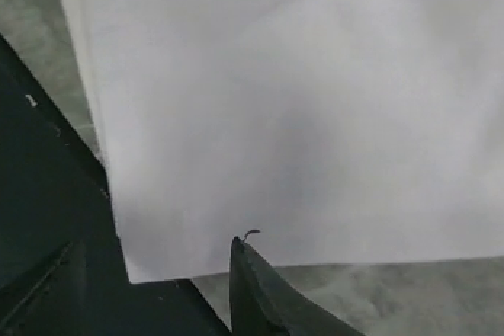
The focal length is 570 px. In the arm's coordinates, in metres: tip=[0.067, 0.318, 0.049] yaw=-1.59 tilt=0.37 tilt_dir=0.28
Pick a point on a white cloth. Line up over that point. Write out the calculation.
White cloth: at (353, 48)
Where the gripper would land: (173, 182)
Offset right in the picture ≈ 0.050 m
Offset up in the picture ≈ 0.045 m
Picture right, in the arm's axes = (cos(yaw), sin(yaw)) = (cos(-1.59), sin(-1.59)) = (-0.019, -1.000)
Picture up, in the arm's axes = (-sin(yaw), cos(yaw)) = (1.000, -0.019)
Move = offset right * picture right + offset up * picture up = 0.050 * (-0.019, -1.000) + 0.045 * (1.000, -0.019) = (0.044, -0.051) m
New position = tip + move = (0.067, 0.318) + (0.044, -0.051) = (0.111, 0.267) m
Length of the move = sqrt(0.044^2 + (-0.051)^2) = 0.067 m
Lined up already (within 0.02 m)? 0.067 >= 0.02, so no
